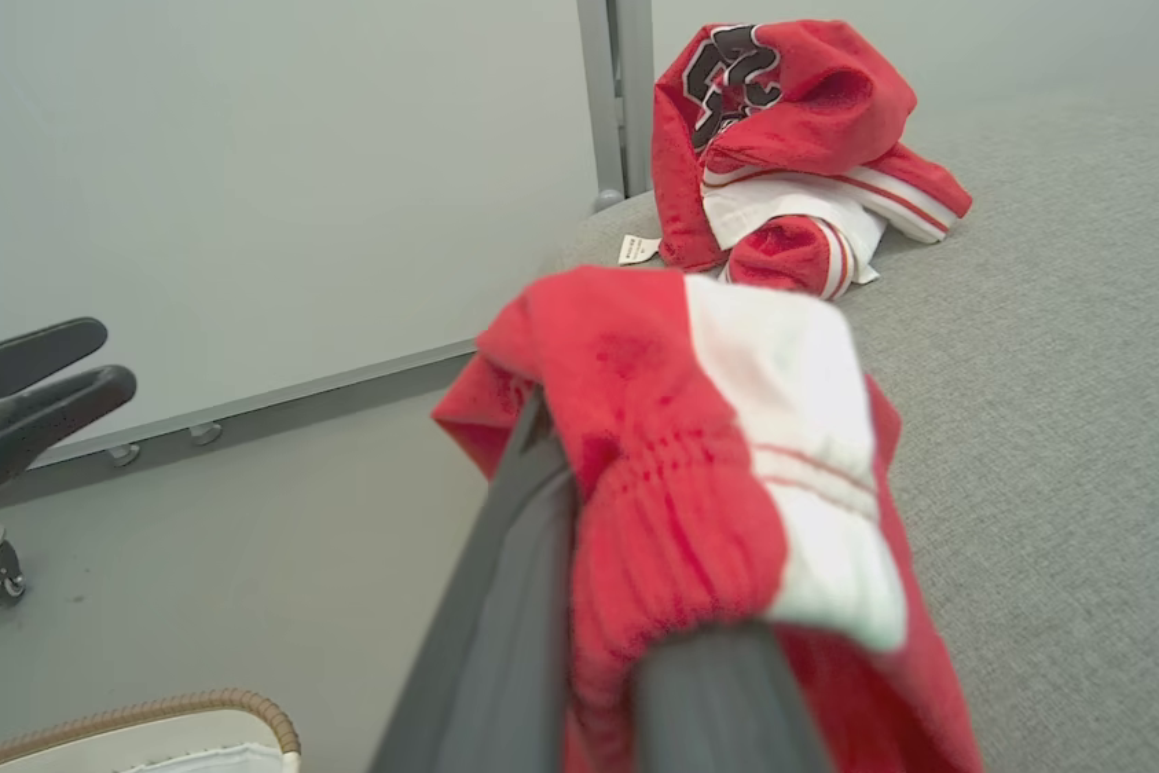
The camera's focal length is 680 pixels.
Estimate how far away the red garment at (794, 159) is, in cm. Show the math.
True span ≈ 14.6 cm
Edges: (651, 168), (915, 152)
Span in pixels = √((915 − 651)² + (168 − 152)²) = 264 px
Depth = focal length × true span ÷ span in pixels = 680 × 14.6 ÷ 264 = 37.6 cm
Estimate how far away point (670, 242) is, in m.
0.406
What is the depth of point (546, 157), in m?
0.773
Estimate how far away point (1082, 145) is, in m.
0.457
